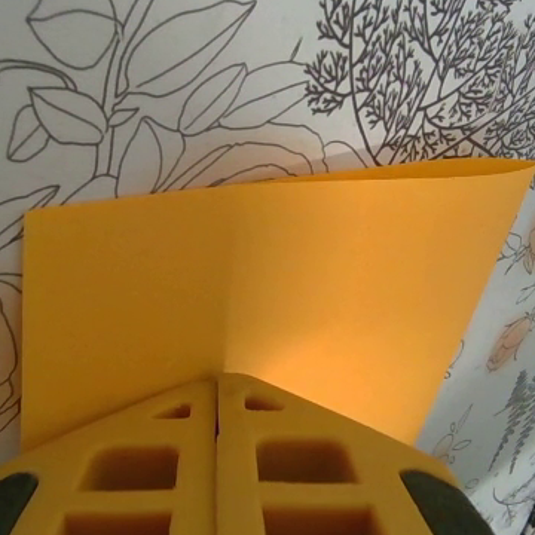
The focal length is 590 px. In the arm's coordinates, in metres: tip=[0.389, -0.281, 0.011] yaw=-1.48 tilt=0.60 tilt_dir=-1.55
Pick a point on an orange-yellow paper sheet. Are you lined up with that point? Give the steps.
Orange-yellow paper sheet: at (332, 286)
Going straight down, the gripper lands at: (211, 401)
Gap right in the picture ≈ 0.023 m
Gap up in the picture ≈ 0.015 m
Picture right, in the arm's axes = (cos(yaw), sin(yaw)) = (cos(-1.48), sin(-1.48)) = (0.091, -0.996)
Picture up, in the arm's axes = (-sin(yaw), cos(yaw)) = (0.996, 0.091)
Move = gap right · picture right + gap up · picture up = 0.023 · (0.091, -0.996) + 0.015 · (0.996, 0.091) = (0.017, -0.022) m
Target = tip + move = (0.389, -0.281) + (0.017, -0.022) = (0.406, -0.303) m
Distance to move = √(0.017² + (-0.022)²) = 0.028 m
Lined up (within 0.02 m)? 0.028 ≥ 0.02, so no
